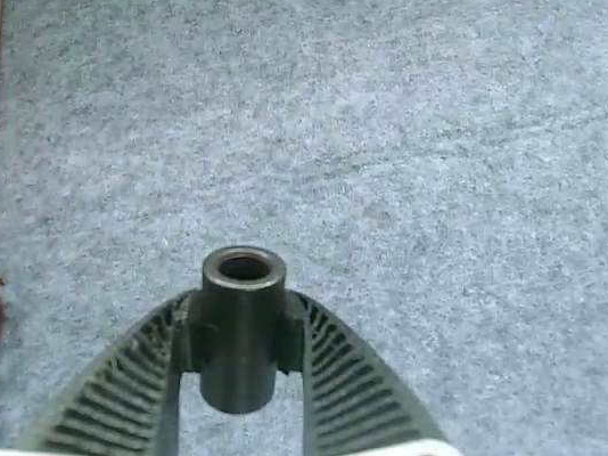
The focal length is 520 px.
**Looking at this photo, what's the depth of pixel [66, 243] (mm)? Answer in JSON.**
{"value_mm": 207}

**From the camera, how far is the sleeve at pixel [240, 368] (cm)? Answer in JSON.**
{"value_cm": 11.5}

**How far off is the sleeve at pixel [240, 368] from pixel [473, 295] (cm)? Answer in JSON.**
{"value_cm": 10.9}

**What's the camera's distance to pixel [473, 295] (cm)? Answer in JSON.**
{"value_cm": 19.3}

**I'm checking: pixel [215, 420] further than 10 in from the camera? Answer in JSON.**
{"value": false}

